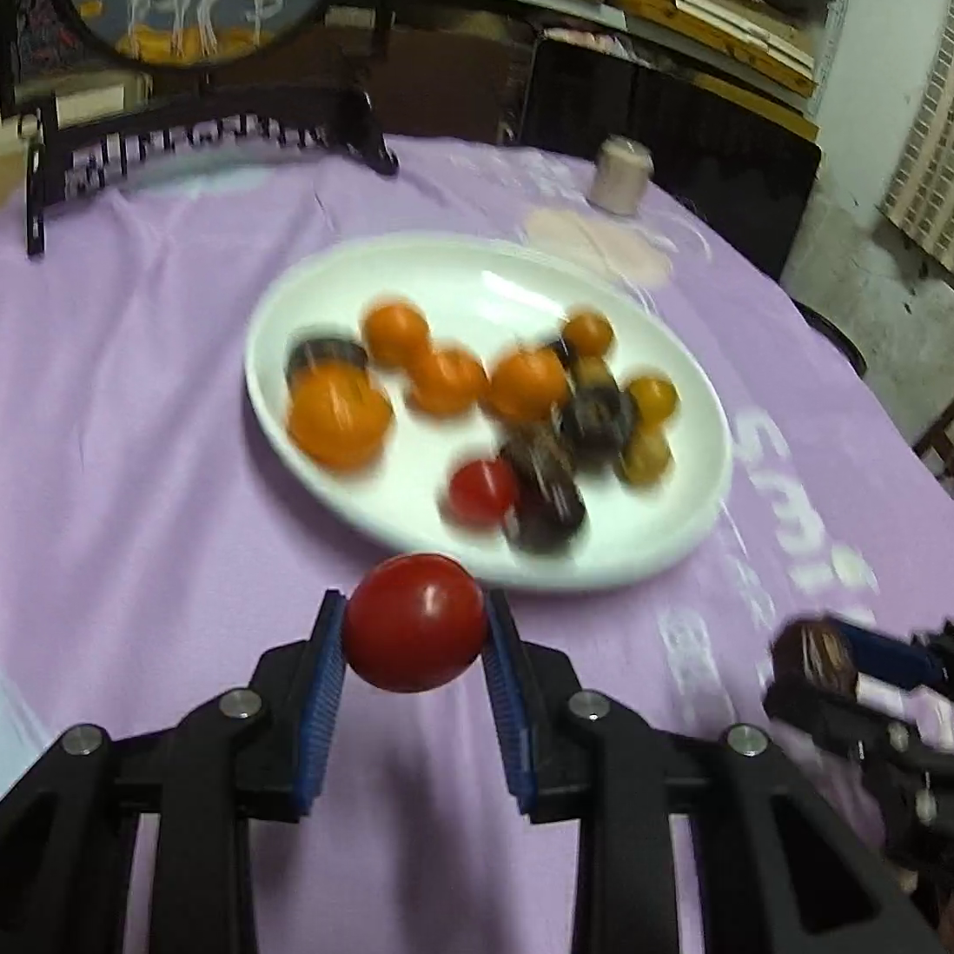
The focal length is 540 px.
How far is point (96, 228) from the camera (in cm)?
38.9
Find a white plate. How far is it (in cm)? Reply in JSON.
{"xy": [481, 294], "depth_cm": 34.4}
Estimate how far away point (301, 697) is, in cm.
8.3
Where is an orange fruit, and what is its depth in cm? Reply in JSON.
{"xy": [447, 377], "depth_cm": 25.0}
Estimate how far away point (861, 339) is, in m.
1.154
